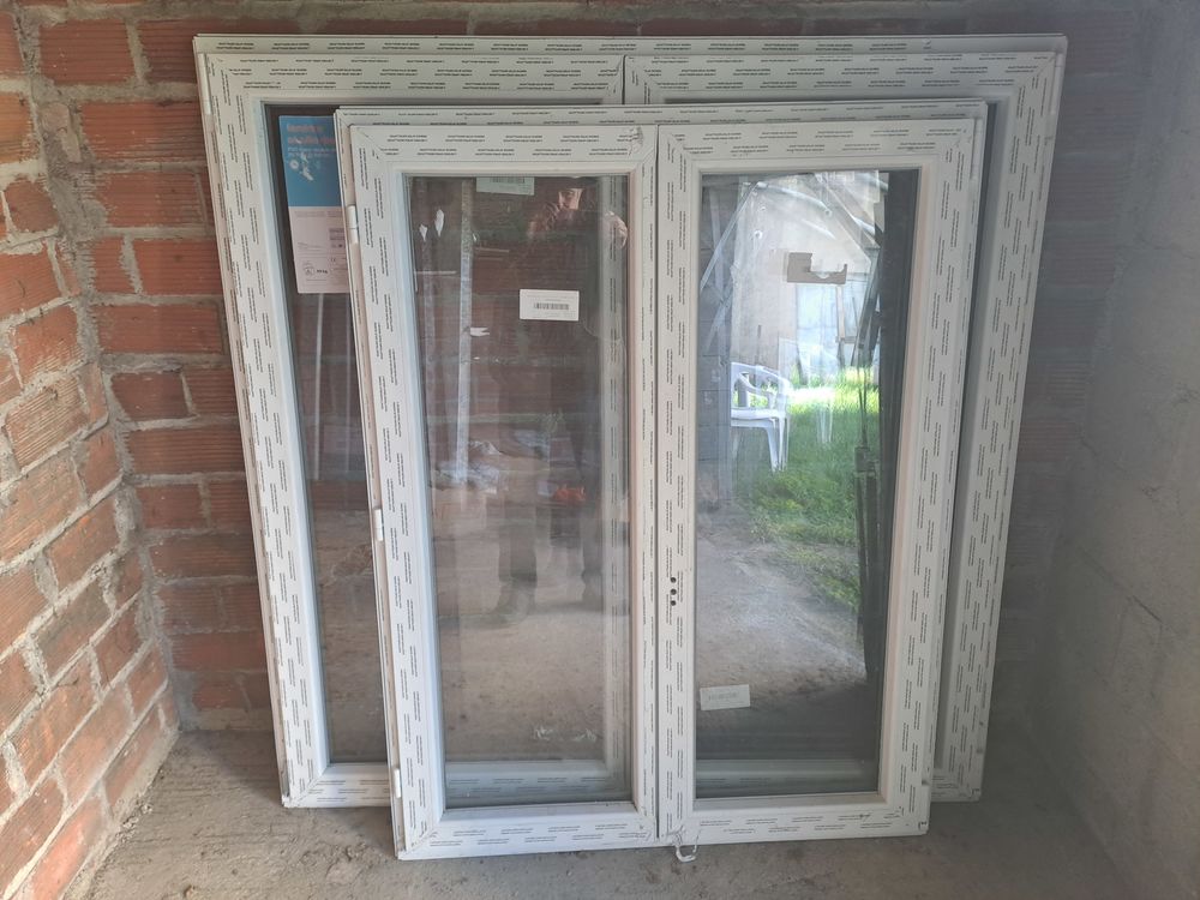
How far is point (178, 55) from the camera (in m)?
1.457
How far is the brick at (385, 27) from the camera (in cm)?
151.2
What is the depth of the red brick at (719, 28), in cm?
150.5
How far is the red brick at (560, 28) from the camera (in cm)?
151.1
